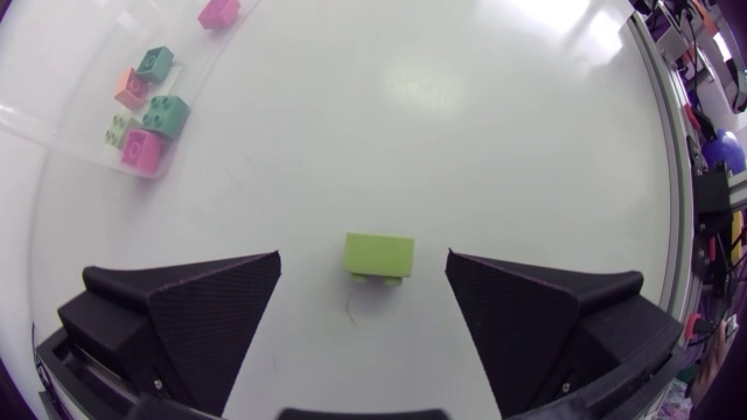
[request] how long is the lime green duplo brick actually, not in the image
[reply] Probably 3.2 cm.
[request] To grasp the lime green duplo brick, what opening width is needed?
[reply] Around 2.0 cm, I'd say.
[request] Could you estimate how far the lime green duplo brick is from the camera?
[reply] Somewhere near 12.0 cm.
